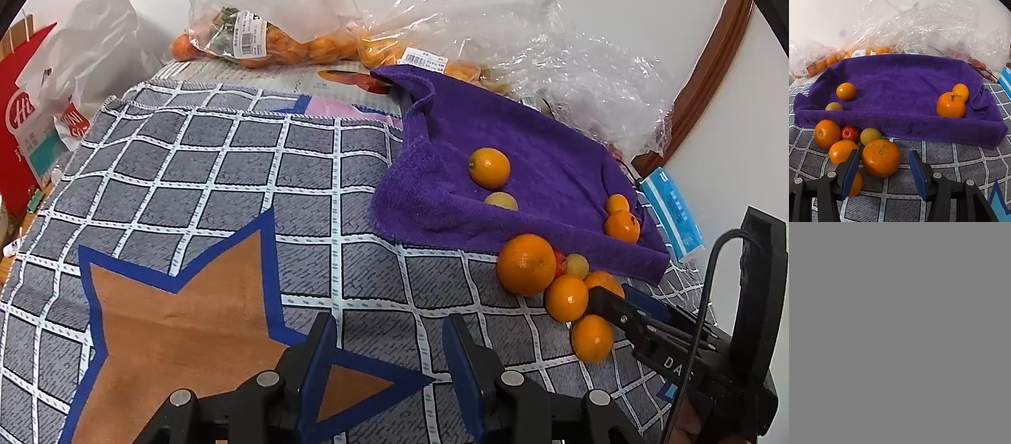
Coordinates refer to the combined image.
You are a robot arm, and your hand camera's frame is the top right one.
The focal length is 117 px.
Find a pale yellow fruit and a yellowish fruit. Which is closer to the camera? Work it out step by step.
Pale yellow fruit: pixel (833, 106), depth ≈ 16.7 cm
Yellowish fruit: pixel (870, 135), depth ≈ 13.7 cm
Comparison: 13.7 < 16.7
Closer: yellowish fruit
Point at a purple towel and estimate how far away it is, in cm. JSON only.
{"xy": [901, 85], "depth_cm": 21.7}
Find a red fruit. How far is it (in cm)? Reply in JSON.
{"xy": [849, 133], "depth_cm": 14.1}
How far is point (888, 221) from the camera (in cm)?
8.7
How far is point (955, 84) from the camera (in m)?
0.206
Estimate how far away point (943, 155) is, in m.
0.127
